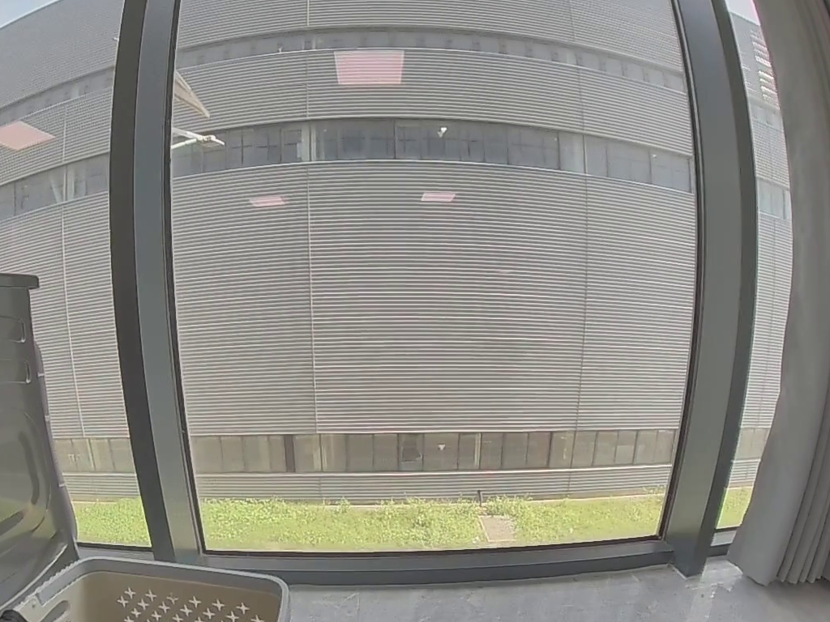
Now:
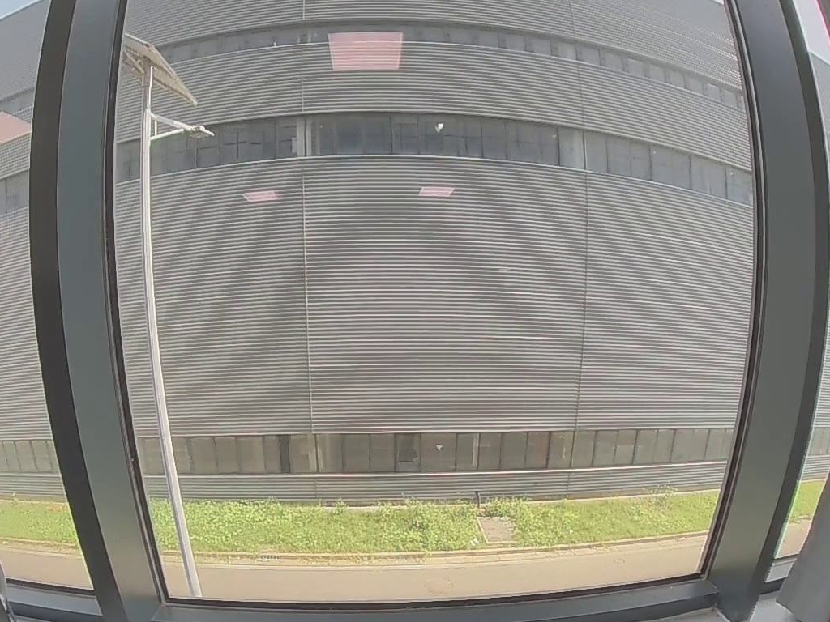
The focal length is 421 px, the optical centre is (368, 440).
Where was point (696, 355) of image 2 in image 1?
[641, 347]
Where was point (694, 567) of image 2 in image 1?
[652, 530]
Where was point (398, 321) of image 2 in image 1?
[395, 323]
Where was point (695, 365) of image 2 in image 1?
[641, 356]
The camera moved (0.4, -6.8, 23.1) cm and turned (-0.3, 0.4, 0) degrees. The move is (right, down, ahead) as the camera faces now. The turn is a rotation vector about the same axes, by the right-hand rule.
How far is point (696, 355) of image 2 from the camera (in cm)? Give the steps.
In image 1: (641, 347)
Lens distortion: too large to triangulate
Depth ≈ 79.1 cm
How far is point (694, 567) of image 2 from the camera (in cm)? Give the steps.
In image 1: (652, 530)
Lens distortion: too large to triangulate
Depth ≈ 95.5 cm
